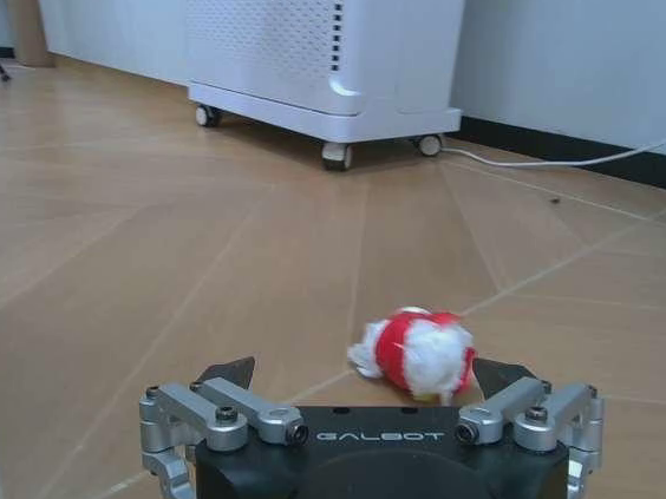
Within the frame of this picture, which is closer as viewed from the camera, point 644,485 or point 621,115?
point 644,485

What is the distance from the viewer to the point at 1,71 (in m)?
1.736

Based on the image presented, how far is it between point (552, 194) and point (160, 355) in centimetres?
69.0

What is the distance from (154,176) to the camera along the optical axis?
29.02 inches

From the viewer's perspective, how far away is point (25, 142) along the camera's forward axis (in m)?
0.894

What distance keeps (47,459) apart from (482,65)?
1138 mm

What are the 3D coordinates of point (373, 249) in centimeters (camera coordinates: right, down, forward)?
(4.6, 0.0, 52.5)

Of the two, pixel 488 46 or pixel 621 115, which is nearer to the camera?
pixel 621 115

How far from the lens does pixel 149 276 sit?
436mm

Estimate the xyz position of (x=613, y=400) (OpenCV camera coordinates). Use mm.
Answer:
(193, 104, 312)

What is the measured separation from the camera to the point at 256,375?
31.6 centimetres

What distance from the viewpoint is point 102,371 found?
312mm

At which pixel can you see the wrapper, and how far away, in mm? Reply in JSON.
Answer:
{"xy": [417, 352], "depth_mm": 279}

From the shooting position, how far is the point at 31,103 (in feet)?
4.304

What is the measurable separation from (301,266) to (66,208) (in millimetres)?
330

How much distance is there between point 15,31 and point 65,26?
48.7cm

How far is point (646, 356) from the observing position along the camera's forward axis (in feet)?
1.186
